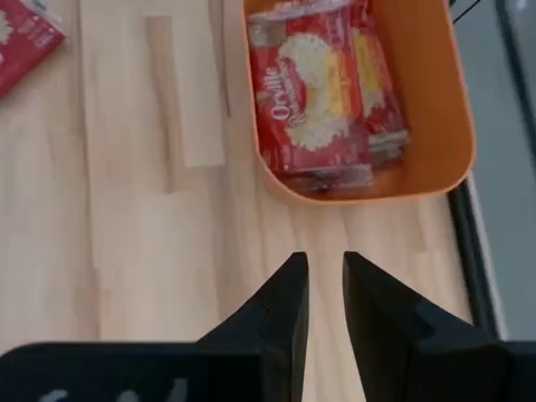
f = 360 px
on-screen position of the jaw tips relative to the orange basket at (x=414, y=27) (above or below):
below
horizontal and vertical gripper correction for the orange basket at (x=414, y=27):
110 millimeters right, then 94 millimeters up
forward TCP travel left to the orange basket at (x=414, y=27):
306 millimeters
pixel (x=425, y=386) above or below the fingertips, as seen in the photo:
below
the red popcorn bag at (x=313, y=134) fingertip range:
251 millimeters
